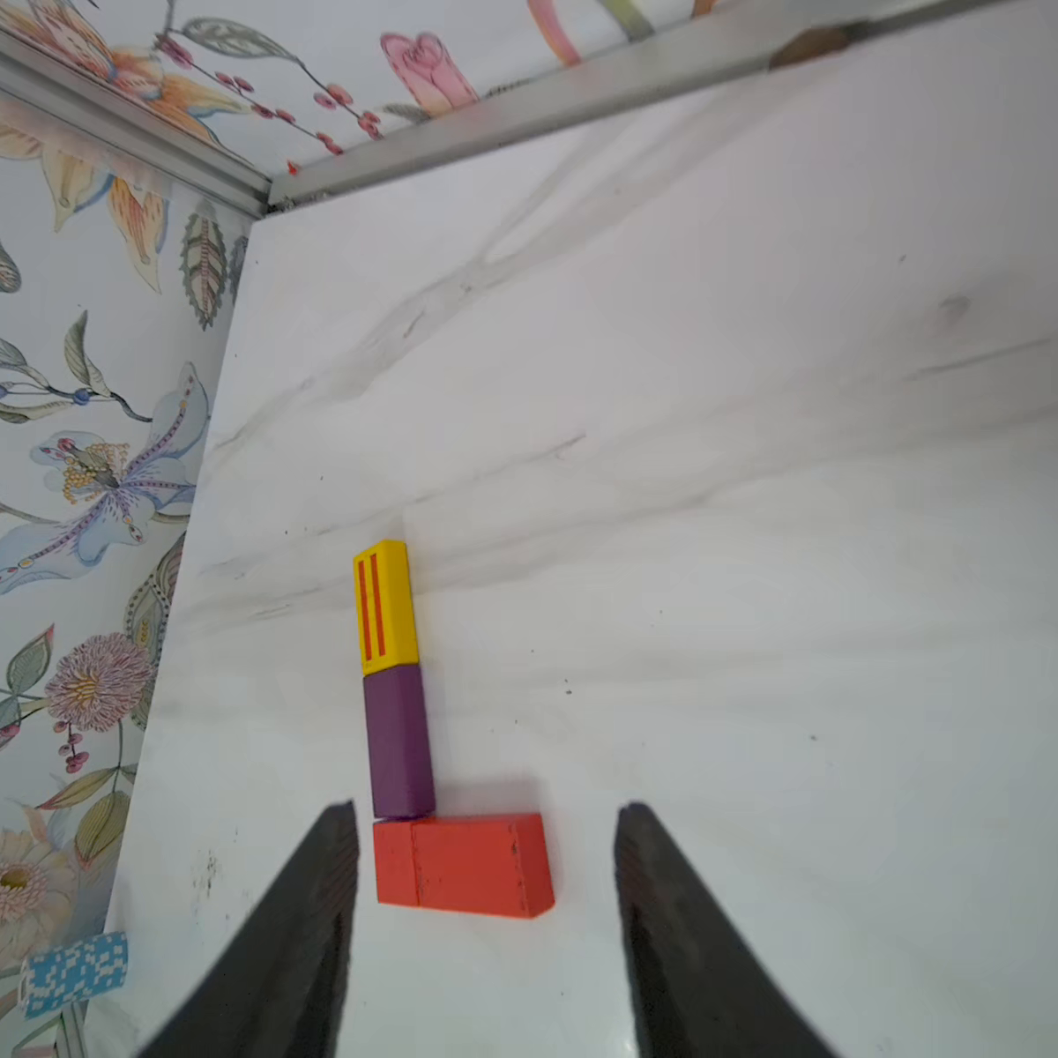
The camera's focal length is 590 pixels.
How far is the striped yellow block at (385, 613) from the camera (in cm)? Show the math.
True span ≈ 5.7 cm
Opposite edges: (378, 543), (391, 667)
Span in pixels = √((391 - 378)² + (667 - 543)²) = 125 px
Depth = focal length × true span / span in pixels = 590 × 5.7 / 125 = 26.9 cm
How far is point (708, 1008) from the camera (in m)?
0.060
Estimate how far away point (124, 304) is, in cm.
50.3
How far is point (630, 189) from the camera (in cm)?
23.3
